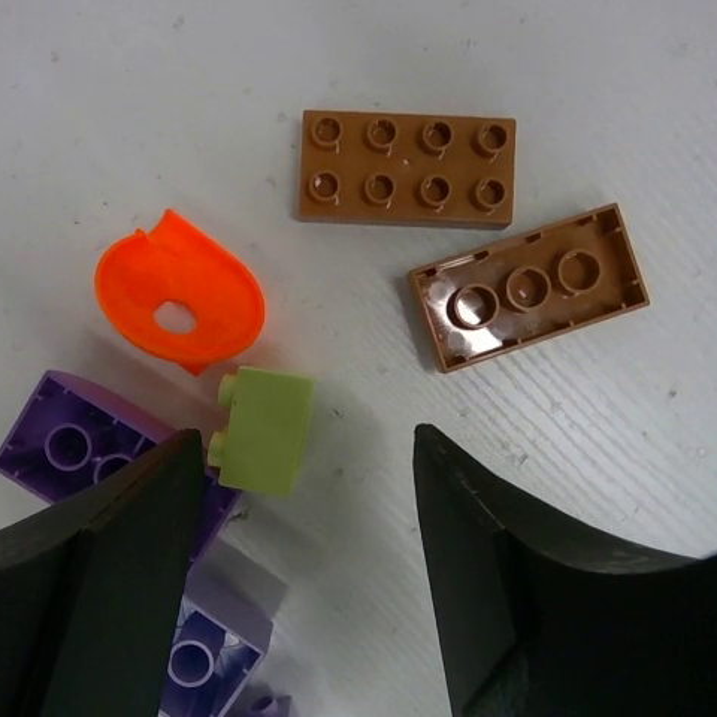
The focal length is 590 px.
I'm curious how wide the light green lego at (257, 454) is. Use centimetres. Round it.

2 centimetres.

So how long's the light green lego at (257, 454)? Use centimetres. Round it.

3 centimetres.

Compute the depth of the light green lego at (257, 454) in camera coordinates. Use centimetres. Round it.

15 centimetres.

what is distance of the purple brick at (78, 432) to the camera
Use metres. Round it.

0.17 metres.

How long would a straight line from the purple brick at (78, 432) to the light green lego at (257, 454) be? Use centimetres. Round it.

5 centimetres.

